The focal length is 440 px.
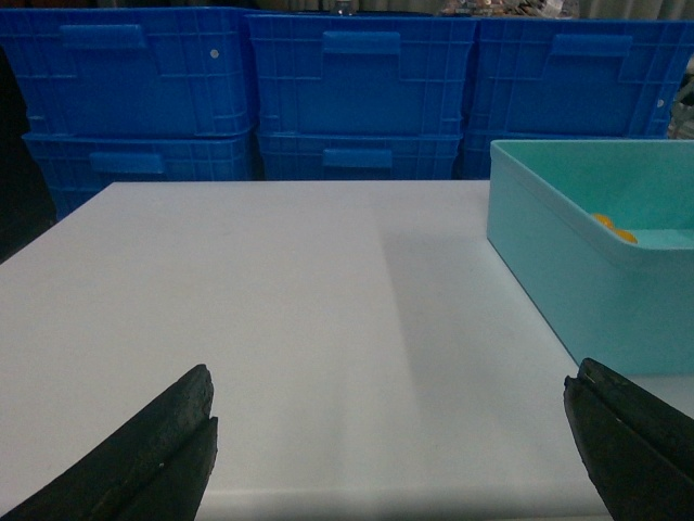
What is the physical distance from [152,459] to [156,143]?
622 mm

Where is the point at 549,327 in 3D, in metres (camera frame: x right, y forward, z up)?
(0.149, 0.339, -0.044)

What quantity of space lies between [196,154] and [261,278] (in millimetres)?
303

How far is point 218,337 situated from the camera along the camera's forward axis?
0.330 m

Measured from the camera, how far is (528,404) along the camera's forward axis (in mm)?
271

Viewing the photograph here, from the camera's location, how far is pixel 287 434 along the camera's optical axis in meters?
0.252

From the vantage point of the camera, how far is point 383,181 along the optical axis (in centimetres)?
62.7

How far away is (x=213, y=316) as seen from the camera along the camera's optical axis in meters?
0.352

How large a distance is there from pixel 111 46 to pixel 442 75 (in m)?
0.428

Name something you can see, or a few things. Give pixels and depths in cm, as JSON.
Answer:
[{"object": "white table", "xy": [271, 326], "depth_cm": 34.1}]

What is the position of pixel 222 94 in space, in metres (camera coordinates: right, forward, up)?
(-0.178, 0.581, 0.234)

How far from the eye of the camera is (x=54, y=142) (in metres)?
0.612

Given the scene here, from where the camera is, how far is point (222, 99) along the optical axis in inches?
22.96

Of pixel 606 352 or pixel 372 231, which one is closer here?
pixel 606 352

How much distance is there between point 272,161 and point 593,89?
48.3 cm

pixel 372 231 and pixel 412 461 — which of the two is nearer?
pixel 412 461

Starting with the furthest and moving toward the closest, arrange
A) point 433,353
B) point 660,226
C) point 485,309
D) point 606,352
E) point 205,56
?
point 205,56, point 660,226, point 485,309, point 433,353, point 606,352

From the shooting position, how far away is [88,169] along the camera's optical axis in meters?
0.632
